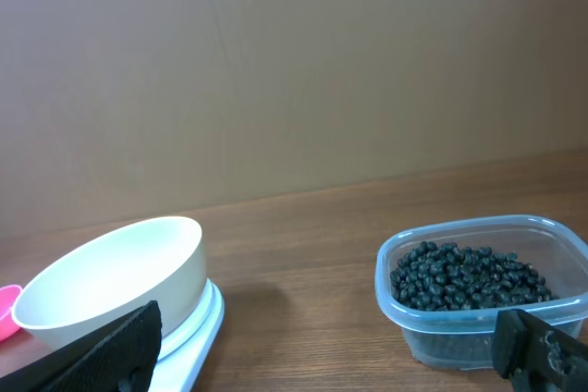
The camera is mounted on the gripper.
Operator: With the camera turning rightward, would whatever is at the centre of the current view leave the shot earlier or later than the bowl seen at column 138, row 265?
Robot: Later
Operator: To spot the bowl seen at column 138, row 265 near the end of an edge-to-edge sweep of the photo, should the sweep begin at the left or right edge?
Robot: Right
